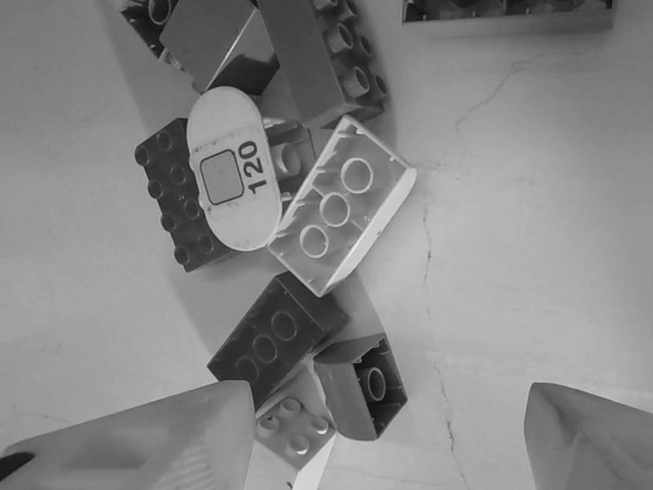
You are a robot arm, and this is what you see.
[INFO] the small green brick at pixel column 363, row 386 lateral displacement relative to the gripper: 0.4 inches to the left
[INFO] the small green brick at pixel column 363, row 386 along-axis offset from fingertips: 2.7 inches
